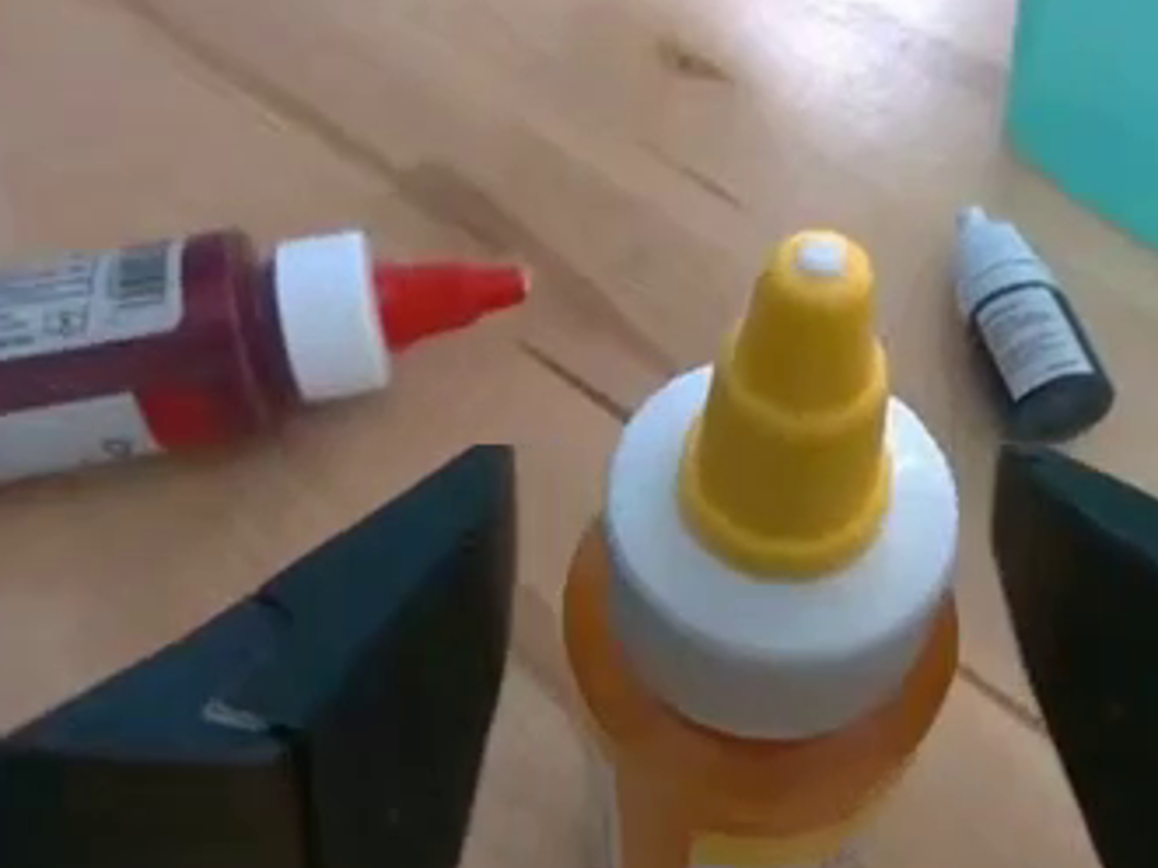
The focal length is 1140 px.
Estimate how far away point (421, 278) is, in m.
0.197
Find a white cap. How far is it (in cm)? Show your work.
Position in the image: (323, 267)
Edge pixels: (316, 239), (344, 398)
Apparent span = √((344 − 316)² + (398 − 239)²) = 161 px
Physical span ≈ 2.7 cm
Distance from the camera = focal length × physical span / apparent span = 1140 × 2.7 / 161 = 19.1 cm
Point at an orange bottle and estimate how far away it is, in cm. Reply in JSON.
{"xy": [760, 617], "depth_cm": 8.1}
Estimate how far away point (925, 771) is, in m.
0.166
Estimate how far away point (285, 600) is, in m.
0.074
